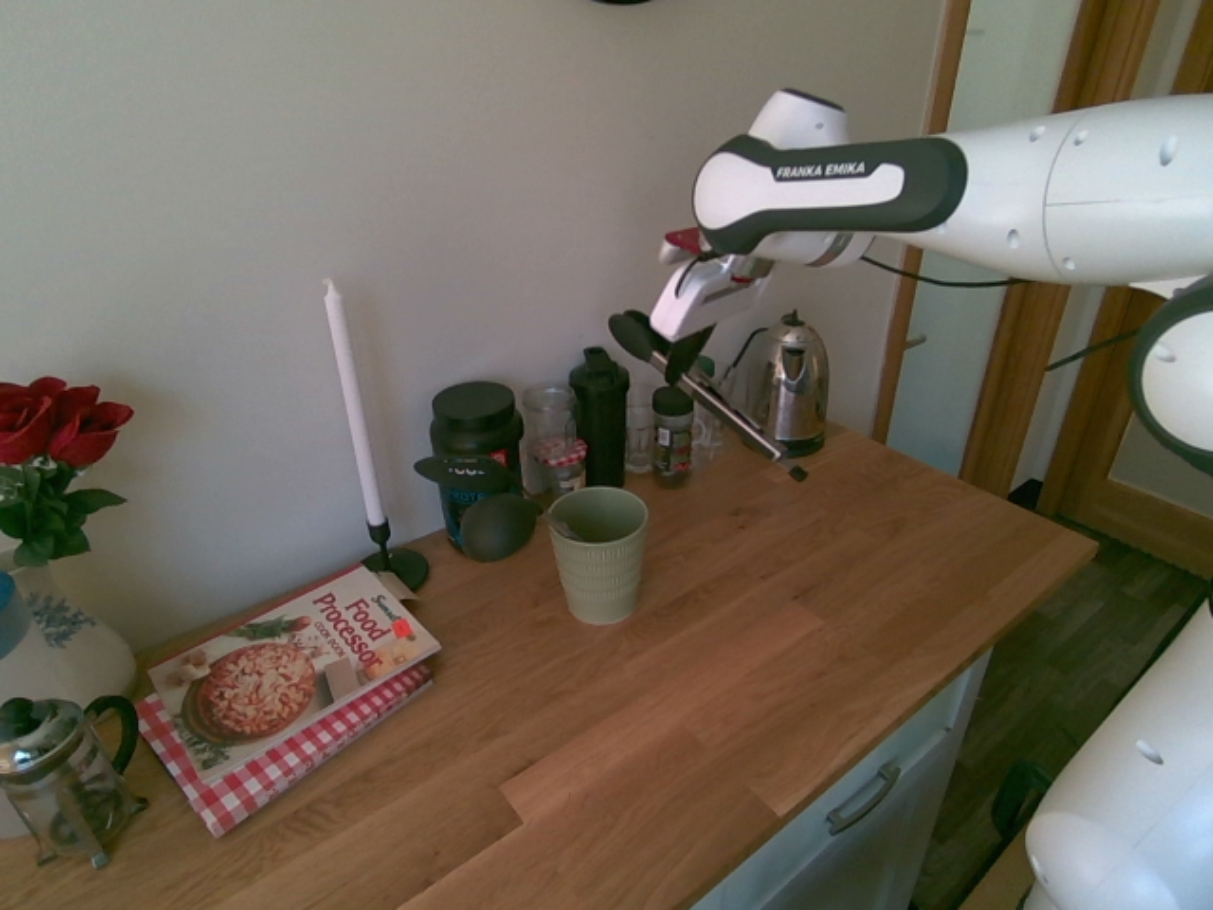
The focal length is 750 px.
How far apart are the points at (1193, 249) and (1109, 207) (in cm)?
4.7
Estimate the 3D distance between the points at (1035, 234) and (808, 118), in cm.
28.4
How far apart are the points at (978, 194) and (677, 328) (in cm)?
33.8
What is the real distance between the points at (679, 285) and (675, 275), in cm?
1.6
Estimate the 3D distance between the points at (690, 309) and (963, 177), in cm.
32.1
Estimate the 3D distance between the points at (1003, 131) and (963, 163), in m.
0.034
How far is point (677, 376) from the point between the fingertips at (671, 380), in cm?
2.1
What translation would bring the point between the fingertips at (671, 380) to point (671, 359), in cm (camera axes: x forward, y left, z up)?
-2.7, 0.2, 2.2
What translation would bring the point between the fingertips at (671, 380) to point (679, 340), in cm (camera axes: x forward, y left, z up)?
-4.8, -0.5, 4.2
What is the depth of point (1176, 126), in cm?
40.3
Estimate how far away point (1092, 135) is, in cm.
43.6
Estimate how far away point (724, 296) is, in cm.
82.6
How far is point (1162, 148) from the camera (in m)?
0.403
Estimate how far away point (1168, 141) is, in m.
0.402
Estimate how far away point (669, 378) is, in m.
0.914
